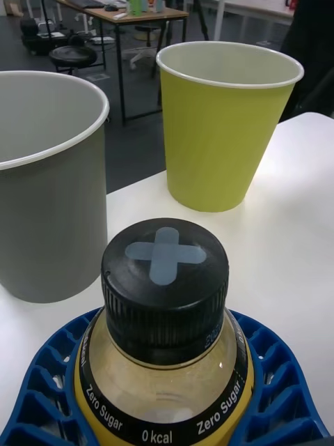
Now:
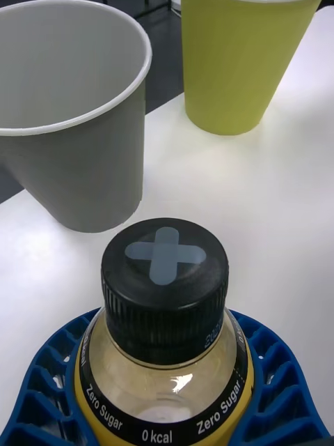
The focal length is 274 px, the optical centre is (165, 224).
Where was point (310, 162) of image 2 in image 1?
[296, 243]
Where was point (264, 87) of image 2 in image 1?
[242, 165]
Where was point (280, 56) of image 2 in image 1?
[254, 136]
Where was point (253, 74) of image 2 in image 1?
[229, 152]
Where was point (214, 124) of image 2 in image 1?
[195, 199]
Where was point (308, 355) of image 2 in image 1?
out of view
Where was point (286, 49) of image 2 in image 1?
[260, 130]
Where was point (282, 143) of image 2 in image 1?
[266, 223]
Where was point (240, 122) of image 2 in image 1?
[221, 198]
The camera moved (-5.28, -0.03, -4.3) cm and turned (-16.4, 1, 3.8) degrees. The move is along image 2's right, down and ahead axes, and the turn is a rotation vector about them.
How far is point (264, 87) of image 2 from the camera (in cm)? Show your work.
Same point in image 1: (242, 165)
Lens distortion: small
Corrected for the turn = (242, 165) rotated by (16.4, -1, -3.8) degrees = (238, 70)
Parallax in x = 238 − 264 = -26 px
Pixels from centre = 238 − 165 = 73 px
Depth = (focal length × move right − pixels from centre × move ahead) / parallax = (274 × (-5.28) − 73 × (-4.3)) / (-26) = (-1446.72 − (-313.9)) / (-26) = -1132.82 / (-26) = 43.6 cm
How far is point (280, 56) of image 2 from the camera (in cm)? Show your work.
Same point in image 1: (254, 136)
Lens distortion: small
Corrected for the turn = (254, 136) rotated by (16.4, -1, -3.8) degrees = (252, 32)
Parallax in x = 252 − 280 = -28 px
Pixels from centre = 252 − 165 = 87 px
Depth = (focal length × move right − pixels from centre × move ahead) / parallax = (274 × (-5.28) − 87 × (-4.3)) / (-28) = (-1446.72 − (-374.1)) / (-28) = -1072.62 / (-28) = 38.3 cm
